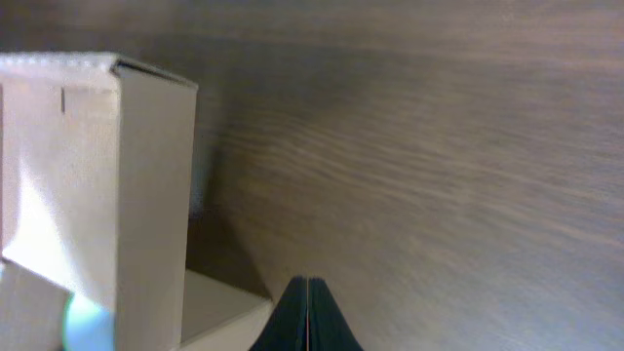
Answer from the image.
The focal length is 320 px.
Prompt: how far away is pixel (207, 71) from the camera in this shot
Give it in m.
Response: 0.305 m

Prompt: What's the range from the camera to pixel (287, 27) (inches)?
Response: 10.7 in

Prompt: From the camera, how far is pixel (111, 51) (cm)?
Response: 37.2 cm

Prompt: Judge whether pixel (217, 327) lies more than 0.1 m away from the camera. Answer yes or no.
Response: yes

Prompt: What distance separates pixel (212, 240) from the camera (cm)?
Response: 28.5 cm

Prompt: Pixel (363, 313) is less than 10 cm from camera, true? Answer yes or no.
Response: no

